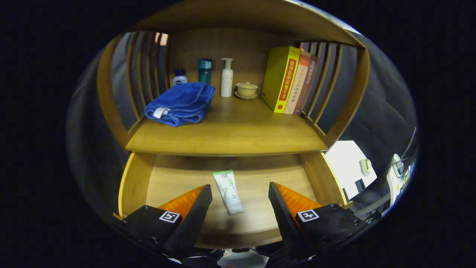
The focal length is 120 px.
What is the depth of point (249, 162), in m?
0.348
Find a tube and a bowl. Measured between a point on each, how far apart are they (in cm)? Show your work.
Tube: pixel (224, 176), depth ≈ 29.1 cm
Bowl: pixel (247, 88), depth ≈ 43.5 cm
Offset in the image plane ≈ 33.6 cm
Depth offset = 43.5 − 29.1 = 14.4 cm
Total distance = √(offset in the image plane² + depth offset²) = √(33.6² + 14.4²) = 36.6 cm
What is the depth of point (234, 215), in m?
0.235
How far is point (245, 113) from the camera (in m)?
0.383
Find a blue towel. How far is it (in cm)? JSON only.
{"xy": [187, 98], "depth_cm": 30.7}
